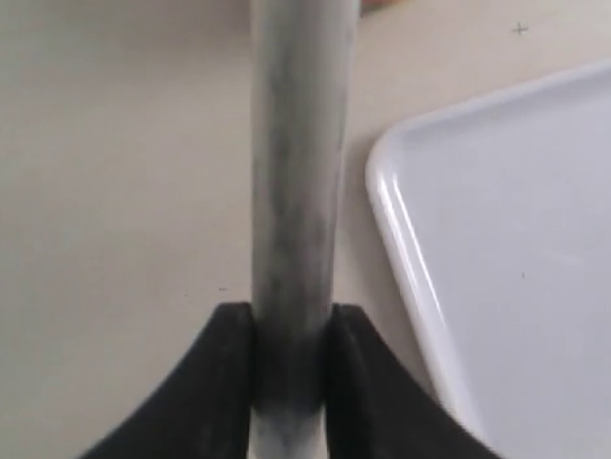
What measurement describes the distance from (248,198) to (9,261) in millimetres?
115

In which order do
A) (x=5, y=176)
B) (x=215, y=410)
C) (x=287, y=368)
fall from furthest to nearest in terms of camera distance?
1. (x=5, y=176)
2. (x=287, y=368)
3. (x=215, y=410)

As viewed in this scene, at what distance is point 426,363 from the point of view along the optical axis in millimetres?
319

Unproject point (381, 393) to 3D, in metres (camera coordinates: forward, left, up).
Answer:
(0.087, -0.010, -0.021)

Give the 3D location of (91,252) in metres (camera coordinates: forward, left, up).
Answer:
(0.306, 0.102, -0.011)

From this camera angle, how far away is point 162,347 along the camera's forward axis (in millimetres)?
306

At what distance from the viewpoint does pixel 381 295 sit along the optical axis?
1.054 ft

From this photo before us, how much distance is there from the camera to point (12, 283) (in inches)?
11.80

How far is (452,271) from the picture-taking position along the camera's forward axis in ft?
1.07

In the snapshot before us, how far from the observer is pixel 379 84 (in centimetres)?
33.3

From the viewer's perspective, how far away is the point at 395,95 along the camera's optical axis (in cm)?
33.3

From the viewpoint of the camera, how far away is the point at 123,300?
305 millimetres

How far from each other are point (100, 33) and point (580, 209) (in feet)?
0.86

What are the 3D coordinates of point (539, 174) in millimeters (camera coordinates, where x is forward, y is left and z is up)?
(337, -122, 29)

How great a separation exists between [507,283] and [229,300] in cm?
13.9

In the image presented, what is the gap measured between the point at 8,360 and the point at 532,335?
0.25 m

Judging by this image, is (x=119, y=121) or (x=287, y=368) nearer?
(x=287, y=368)

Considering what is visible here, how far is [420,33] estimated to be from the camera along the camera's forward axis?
13.35 inches

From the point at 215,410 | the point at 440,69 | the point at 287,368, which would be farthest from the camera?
the point at 440,69

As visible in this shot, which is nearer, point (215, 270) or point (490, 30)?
point (215, 270)

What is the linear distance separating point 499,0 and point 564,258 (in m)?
0.14

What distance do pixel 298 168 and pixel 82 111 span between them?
25.1 cm
